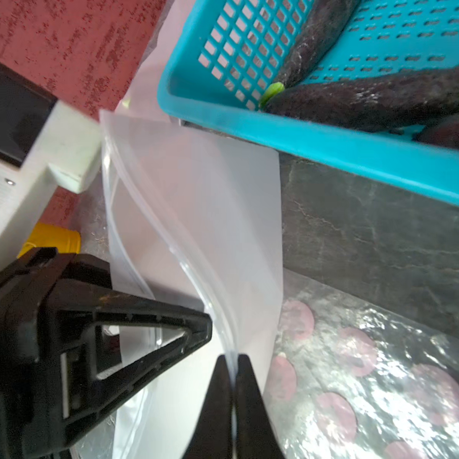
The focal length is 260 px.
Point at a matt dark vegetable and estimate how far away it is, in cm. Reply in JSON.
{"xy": [329, 15], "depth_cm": 21.0}
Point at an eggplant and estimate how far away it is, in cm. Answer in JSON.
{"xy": [375, 104], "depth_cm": 16.9}
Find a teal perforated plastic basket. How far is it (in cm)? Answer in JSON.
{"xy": [237, 37], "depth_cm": 21.4}
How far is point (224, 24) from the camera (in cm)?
20.8
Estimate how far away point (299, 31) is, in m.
0.237
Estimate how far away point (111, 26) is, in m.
0.539
